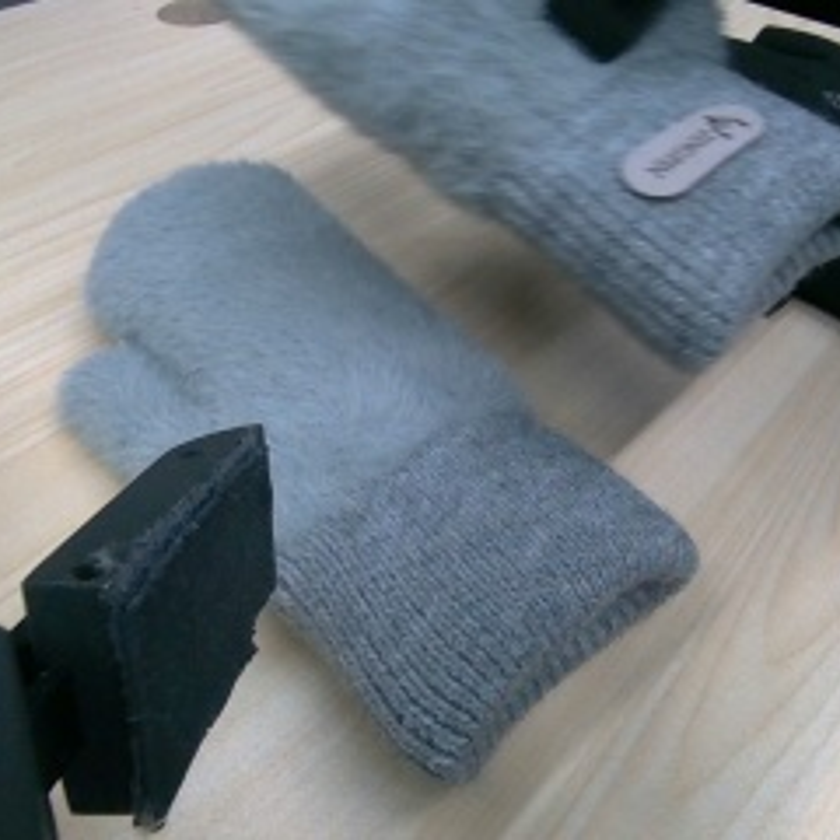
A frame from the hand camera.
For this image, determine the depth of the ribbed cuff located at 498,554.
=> I'd say 16.1 cm.
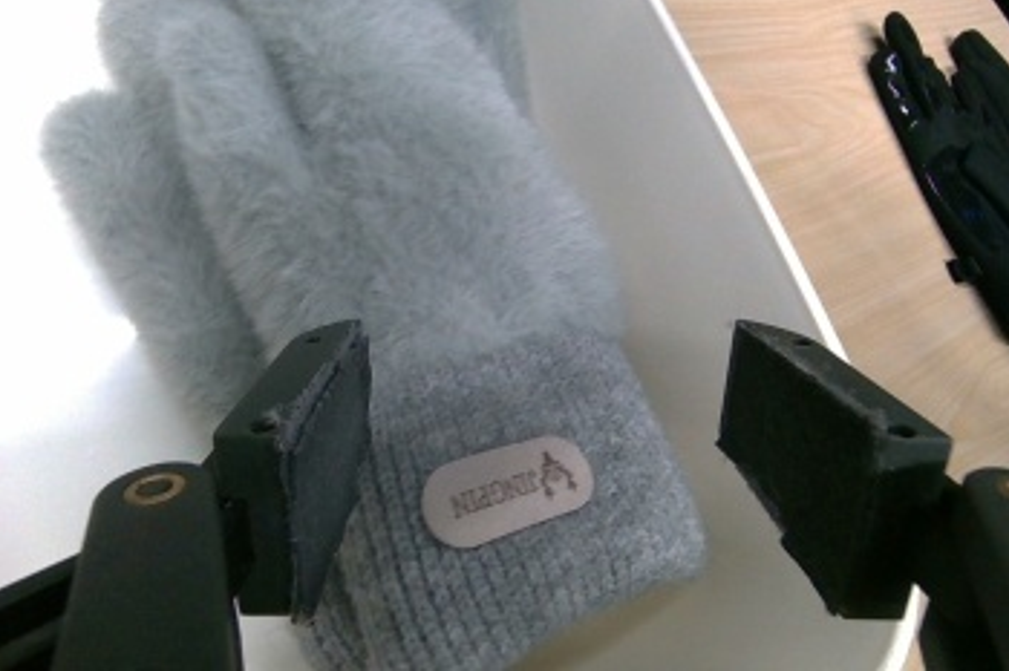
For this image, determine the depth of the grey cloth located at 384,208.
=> I'd say 14.0 cm.
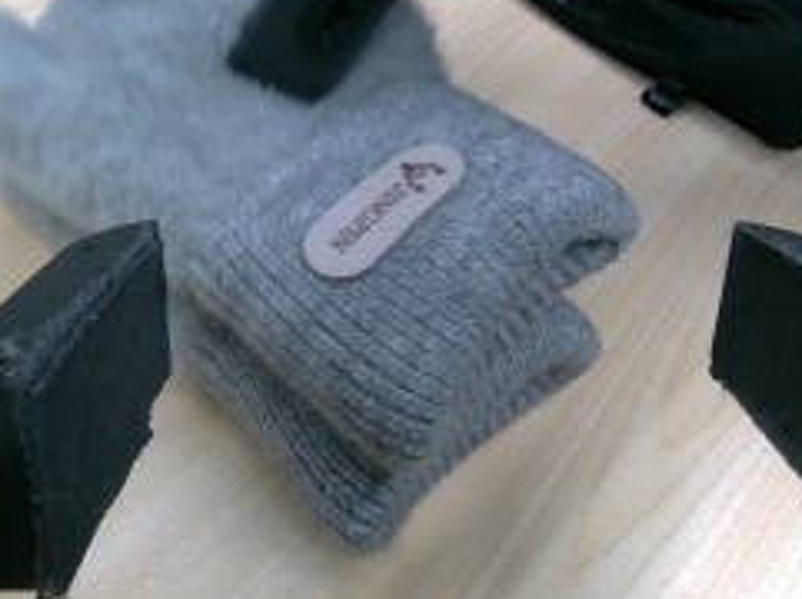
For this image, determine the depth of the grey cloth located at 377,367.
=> I'd say 12.9 cm.
